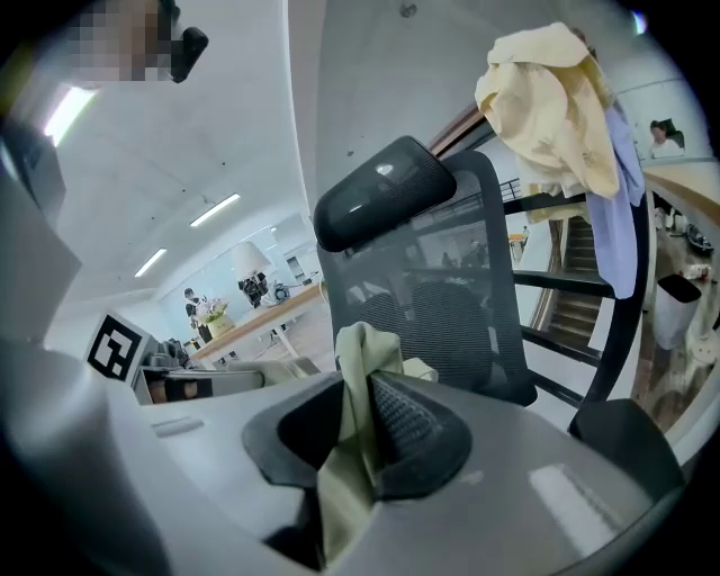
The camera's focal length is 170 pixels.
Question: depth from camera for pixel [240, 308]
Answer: approx. 159.3 in

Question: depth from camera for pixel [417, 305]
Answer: approx. 13.3 in

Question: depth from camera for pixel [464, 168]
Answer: approx. 10.7 in

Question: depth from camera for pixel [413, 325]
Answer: approx. 13.4 in

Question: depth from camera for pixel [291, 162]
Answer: approx. 128.1 in

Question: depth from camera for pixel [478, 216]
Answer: approx. 10.3 in

